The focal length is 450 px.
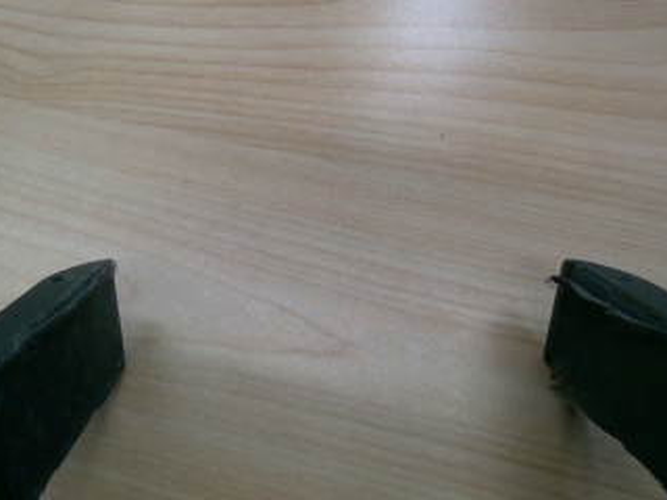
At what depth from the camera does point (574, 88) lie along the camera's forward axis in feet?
0.458

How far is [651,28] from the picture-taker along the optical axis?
154 mm

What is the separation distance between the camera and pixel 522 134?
130 millimetres

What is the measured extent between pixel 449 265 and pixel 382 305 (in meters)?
0.019

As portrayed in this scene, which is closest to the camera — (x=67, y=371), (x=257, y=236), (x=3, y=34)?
(x=67, y=371)

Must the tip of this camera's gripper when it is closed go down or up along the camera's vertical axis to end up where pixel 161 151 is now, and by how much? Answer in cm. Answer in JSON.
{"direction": "up", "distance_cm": 3.4}

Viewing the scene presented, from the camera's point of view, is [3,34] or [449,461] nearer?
[449,461]

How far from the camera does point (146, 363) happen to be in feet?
0.311

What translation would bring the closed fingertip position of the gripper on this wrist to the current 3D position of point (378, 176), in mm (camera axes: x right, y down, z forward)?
(12, -26, 8)

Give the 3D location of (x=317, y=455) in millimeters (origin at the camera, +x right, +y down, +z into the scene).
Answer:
(-3, 41, 89)

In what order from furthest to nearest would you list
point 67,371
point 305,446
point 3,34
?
point 3,34 > point 305,446 > point 67,371

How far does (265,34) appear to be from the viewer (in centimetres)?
14.4

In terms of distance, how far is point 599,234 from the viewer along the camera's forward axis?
11.7 centimetres

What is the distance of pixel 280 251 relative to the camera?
4.30 inches

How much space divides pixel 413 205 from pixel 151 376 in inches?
2.93

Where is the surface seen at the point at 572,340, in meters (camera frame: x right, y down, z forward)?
(0.041, 0.016, 0.082)

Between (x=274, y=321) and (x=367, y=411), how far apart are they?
0.090ft

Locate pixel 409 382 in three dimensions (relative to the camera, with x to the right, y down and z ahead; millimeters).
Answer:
(16, 28, 97)

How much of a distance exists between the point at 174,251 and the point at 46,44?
90 millimetres

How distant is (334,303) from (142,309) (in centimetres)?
4.4

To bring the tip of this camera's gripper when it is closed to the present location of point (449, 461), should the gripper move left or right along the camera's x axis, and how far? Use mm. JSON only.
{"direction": "right", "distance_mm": 23}

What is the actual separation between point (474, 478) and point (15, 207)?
12.4 cm

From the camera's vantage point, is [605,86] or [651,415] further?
[605,86]

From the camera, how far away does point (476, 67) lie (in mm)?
142

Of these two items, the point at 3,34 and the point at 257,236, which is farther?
the point at 3,34

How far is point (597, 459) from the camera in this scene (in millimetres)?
93

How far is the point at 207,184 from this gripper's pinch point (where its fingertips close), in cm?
4.0
